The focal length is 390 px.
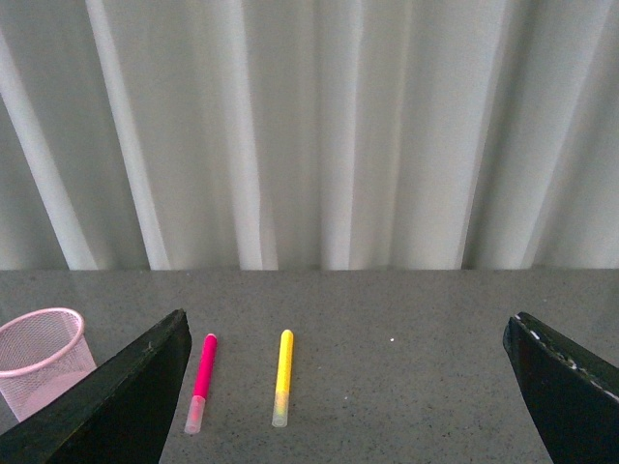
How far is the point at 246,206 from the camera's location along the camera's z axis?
60.4cm

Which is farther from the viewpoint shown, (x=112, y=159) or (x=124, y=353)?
(x=112, y=159)

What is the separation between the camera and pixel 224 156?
0.59 meters

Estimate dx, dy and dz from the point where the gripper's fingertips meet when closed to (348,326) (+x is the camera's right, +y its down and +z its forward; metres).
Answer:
(0.045, 0.100, 0.425)

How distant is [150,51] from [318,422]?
492 mm

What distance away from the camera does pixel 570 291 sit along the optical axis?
0.59 metres

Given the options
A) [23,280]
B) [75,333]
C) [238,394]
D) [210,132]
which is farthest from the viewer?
[23,280]

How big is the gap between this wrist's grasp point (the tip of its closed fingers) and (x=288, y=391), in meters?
0.36

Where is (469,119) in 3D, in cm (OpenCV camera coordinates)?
(22.5, -16.6, 54.1)

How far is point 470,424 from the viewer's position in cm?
39.1

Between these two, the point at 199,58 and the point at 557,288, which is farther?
the point at 557,288

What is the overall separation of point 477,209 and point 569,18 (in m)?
0.29

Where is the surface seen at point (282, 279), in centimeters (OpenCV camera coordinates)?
(-4.4, 7.0, 62.8)

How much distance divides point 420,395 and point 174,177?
45.6 cm

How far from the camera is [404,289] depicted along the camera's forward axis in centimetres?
59.8

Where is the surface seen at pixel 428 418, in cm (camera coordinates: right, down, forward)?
(12.4, 19.0, 40.0)

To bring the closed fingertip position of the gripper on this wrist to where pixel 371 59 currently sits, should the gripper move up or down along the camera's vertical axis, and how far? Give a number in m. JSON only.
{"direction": "up", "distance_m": 0.256}

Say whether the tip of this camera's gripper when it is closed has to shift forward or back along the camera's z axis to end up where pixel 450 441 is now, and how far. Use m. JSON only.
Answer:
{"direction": "forward", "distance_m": 0.276}

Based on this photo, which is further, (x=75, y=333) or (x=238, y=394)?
(x=238, y=394)

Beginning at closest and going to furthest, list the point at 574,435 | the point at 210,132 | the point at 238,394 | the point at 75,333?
1. the point at 574,435
2. the point at 75,333
3. the point at 238,394
4. the point at 210,132

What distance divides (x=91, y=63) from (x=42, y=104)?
87 millimetres

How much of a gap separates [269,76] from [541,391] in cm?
51.6

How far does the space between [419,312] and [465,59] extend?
34.9 centimetres

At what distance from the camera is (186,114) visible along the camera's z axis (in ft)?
1.82

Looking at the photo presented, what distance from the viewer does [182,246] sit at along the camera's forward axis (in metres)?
0.65

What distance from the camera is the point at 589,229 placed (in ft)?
2.06

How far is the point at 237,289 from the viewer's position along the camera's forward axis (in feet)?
1.99
